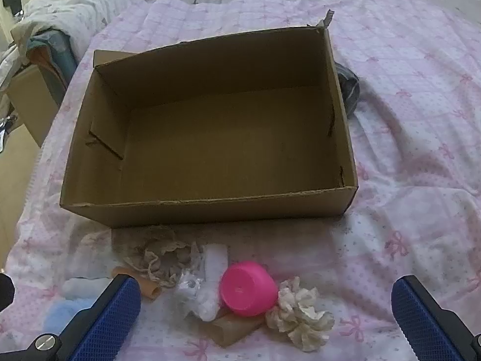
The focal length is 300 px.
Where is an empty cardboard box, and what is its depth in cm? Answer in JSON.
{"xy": [211, 203], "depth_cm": 24.1}
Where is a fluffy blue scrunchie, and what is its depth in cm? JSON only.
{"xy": [61, 314], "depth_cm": 20.0}
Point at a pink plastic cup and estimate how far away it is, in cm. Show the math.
Pixel: (247, 289)
Opposite edges: (228, 266), (265, 313)
Apparent size = √((265 − 228)² + (313 − 266)²) = 60 px
Real size ≈ 4.8 cm
Distance from the camera = focal length × real size ÷ apparent size = 300 × 4.8 ÷ 60 = 24.0 cm
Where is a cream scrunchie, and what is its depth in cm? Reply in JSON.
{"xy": [303, 316], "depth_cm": 20.9}
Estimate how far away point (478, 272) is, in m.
0.218
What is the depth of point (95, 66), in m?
0.308
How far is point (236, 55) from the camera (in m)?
0.320
